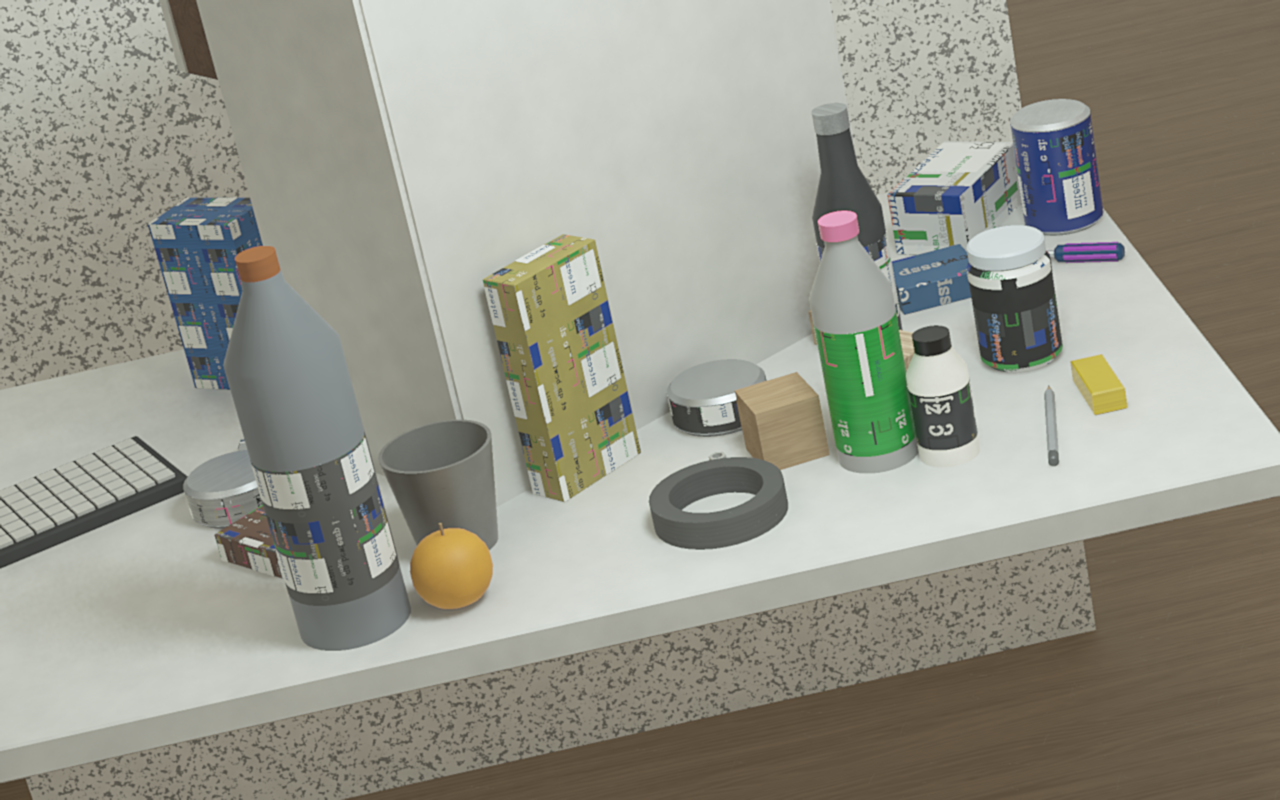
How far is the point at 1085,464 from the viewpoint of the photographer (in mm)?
2083

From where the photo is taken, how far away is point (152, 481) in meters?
2.355

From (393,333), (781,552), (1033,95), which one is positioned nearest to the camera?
(781,552)

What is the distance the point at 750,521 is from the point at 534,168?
0.342m

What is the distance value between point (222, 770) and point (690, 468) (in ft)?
3.845

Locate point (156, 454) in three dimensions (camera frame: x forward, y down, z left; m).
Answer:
(2.414, 0.049, 0.434)

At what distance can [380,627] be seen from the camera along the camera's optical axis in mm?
2044

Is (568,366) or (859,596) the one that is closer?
(568,366)

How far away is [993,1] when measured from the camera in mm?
2858

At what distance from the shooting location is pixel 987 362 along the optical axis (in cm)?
226.3

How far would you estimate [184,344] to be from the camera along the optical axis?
2.553m

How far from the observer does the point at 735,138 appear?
2.301 metres

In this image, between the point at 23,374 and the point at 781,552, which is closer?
the point at 781,552

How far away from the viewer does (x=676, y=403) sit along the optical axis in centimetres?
225.8

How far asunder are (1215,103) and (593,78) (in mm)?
2703

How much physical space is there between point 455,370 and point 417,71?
24.6 cm

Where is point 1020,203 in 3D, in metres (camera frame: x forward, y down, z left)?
(2.589, -0.189, -0.366)
